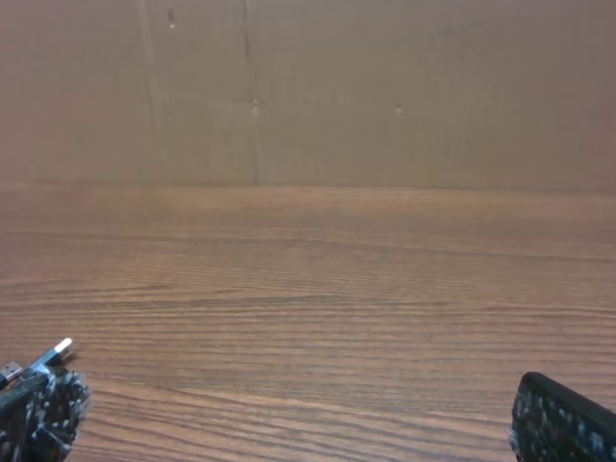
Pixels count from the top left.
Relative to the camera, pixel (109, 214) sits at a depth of 57.4 cm.
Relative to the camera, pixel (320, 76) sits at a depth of 56.3 cm.
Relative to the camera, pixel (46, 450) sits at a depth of 8.3 cm.
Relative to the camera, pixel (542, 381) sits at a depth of 8.6 cm.
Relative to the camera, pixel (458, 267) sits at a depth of 43.6 cm.
